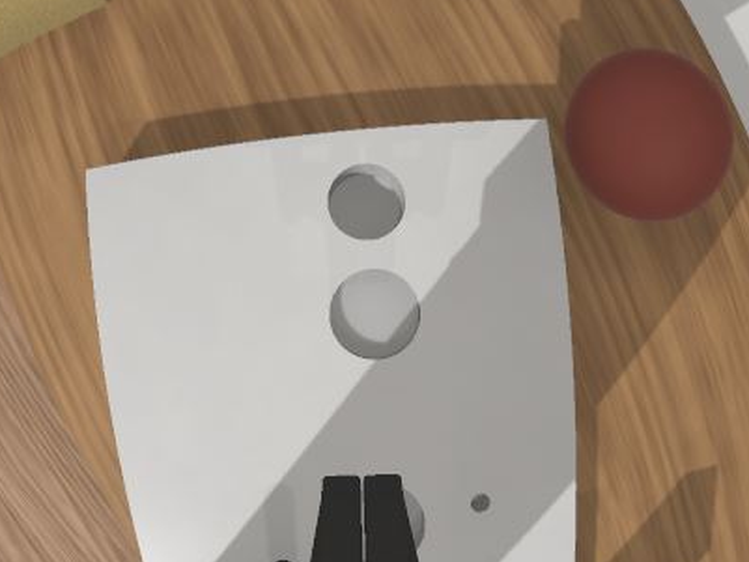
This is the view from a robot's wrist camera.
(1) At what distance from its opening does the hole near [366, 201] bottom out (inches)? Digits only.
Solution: 0.8
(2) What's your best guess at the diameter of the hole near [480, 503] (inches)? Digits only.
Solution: 0.3
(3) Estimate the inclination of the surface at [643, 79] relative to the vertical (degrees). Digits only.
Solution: 53
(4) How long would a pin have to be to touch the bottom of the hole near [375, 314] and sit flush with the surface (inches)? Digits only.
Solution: 0.2
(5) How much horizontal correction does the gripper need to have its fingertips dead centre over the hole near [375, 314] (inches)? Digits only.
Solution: 1.7
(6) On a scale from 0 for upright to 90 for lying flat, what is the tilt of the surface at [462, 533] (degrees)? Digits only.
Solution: 90
